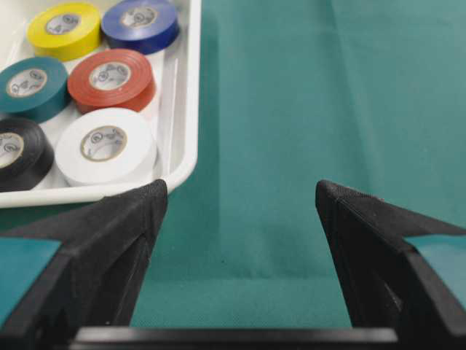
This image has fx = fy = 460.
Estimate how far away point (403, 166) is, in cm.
35.1
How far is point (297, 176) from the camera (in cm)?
35.4
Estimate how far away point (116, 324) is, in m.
0.124
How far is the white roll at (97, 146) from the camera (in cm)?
35.8
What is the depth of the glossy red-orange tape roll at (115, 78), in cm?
40.6
